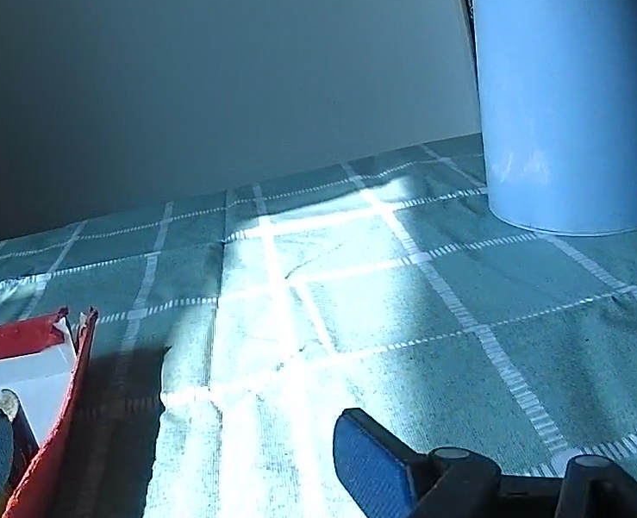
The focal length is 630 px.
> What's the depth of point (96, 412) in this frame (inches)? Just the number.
11.5
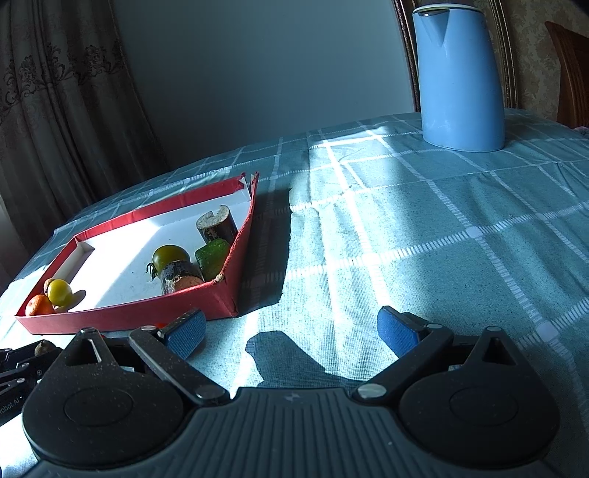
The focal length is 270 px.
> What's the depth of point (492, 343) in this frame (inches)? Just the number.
2.8
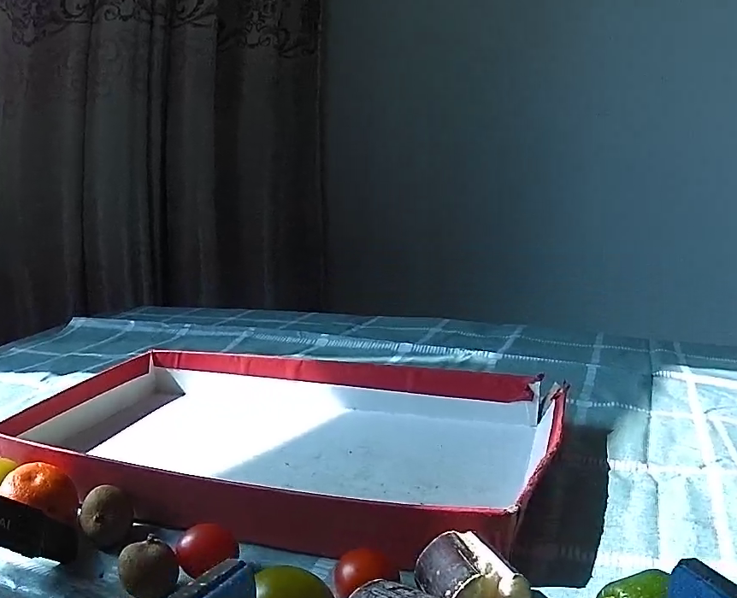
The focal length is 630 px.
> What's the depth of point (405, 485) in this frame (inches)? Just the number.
13.3
